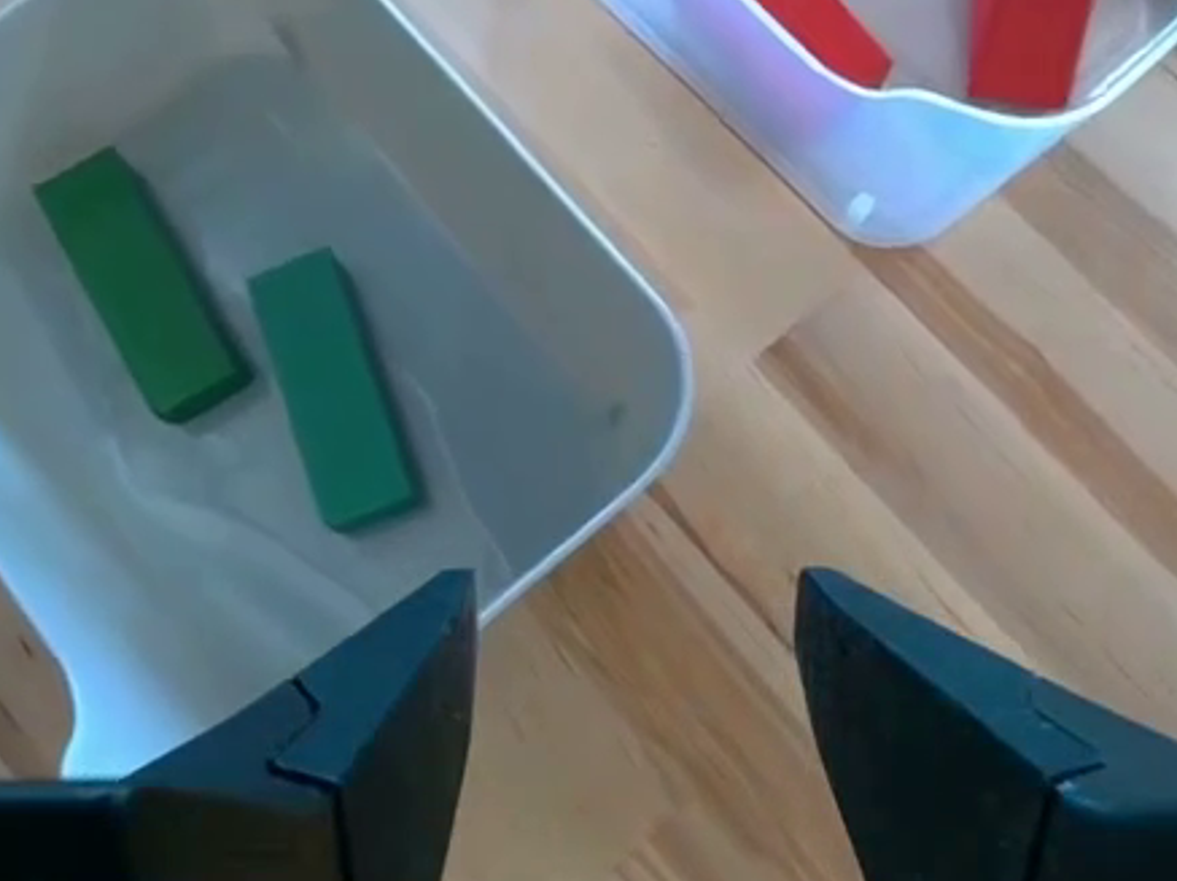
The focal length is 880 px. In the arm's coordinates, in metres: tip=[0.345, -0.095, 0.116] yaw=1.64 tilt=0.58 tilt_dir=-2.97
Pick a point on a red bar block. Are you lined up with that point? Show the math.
Red bar block: at (1022, 87)
Where the gripper would land: (635, 627)
Error right in the picture ≈ 0.112 m
Error up in the picture ≈ 0.151 m
Picture right, in the arm's axes = (cos(yaw), sin(yaw)) = (cos(1.64), sin(1.64)) = (-0.069, 0.998)
Picture up, in the arm's axes = (-sin(yaw), cos(yaw)) = (-0.998, -0.069)
Move = error right · picture right + error up · picture up = 0.112 · (-0.069, 0.998) + 0.151 · (-0.998, -0.069) = (-0.158, 0.101) m
New position = tip + move = (0.345, -0.095) + (-0.158, 0.101) = (0.187, 0.006) m
Length of the move = √((-0.158)² + 0.101²) = 0.188 m
Lined up (within 0.02 m)? 0.188 ≥ 0.02, so no
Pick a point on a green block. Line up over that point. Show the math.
Green block: at (189, 370)
Where the gripper would land: (635, 627)
Error right in the picture ≈ -0.118 m
Error up in the picture ≈ 0.066 m
Picture right, in the arm's axes = (cos(yaw), sin(yaw)) = (cos(1.64), sin(1.64)) = (-0.069, 0.998)
Picture up, in the arm's axes = (-sin(yaw), cos(yaw)) = (-0.998, -0.069)
Move = error right · picture right + error up · picture up = -0.118 · (-0.069, 0.998) + 0.066 · (-0.998, -0.069) = (-0.058, -0.122) m
New position = tip + move = (0.345, -0.095) + (-0.058, -0.122) = (0.287, -0.217) m
Length of the move = √((-0.058)² + (-0.122)²) = 0.135 m
Lined up already (within 0.02 m)? 0.135 ≥ 0.02, so no
